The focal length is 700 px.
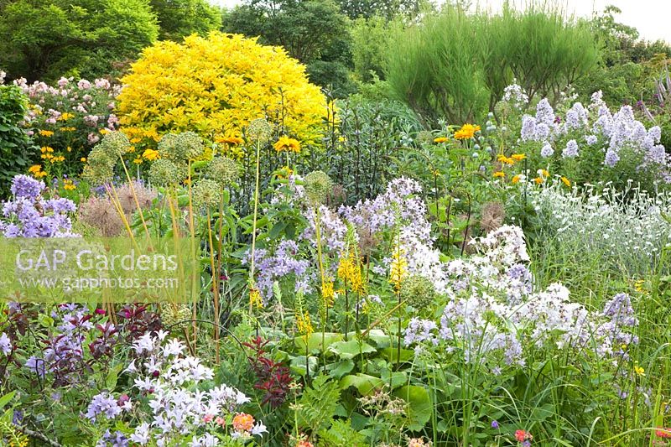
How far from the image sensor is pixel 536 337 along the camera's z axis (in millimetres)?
2605

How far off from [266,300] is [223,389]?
1.68 metres

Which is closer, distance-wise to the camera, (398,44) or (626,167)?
(626,167)

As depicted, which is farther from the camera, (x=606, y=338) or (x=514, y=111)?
(x=514, y=111)

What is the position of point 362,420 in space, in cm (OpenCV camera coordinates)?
(10, 72, 256)

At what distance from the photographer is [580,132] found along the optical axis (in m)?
7.88

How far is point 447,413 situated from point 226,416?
973mm

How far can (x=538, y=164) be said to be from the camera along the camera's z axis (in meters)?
7.18

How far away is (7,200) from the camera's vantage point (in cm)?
864

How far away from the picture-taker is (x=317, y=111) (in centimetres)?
750

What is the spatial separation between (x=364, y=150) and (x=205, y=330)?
3.03 m

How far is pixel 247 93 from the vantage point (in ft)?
24.6

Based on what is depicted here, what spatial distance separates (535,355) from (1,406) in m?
1.96

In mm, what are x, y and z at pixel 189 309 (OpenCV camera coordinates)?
(-630, 370, 3035)

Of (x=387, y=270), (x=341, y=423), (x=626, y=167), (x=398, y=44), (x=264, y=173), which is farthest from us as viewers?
(x=398, y=44)

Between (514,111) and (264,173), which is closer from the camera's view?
(264,173)

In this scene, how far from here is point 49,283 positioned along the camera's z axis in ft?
8.54

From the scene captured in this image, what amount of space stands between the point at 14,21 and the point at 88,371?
20.4m

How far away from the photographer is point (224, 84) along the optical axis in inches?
296

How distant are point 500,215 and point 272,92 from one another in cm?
352

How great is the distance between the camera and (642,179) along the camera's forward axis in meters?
7.02

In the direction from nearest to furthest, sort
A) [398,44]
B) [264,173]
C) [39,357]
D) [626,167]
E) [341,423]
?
1. [341,423]
2. [39,357]
3. [264,173]
4. [626,167]
5. [398,44]

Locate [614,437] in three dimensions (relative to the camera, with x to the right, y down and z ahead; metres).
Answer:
(0.88, 0.68, 2.21)
